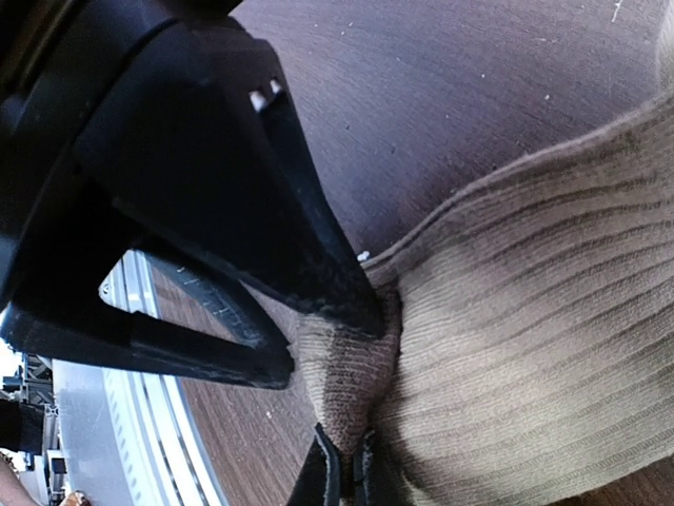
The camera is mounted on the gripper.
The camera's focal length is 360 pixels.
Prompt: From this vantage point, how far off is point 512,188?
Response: 8.2 cm.

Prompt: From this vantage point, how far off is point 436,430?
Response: 7.9 cm.

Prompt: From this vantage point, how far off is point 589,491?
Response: 5.5 cm.

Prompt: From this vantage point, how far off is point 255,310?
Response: 9.7 cm.

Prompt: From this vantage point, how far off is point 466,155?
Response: 9.4 cm.

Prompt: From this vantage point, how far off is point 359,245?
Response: 11.2 cm.

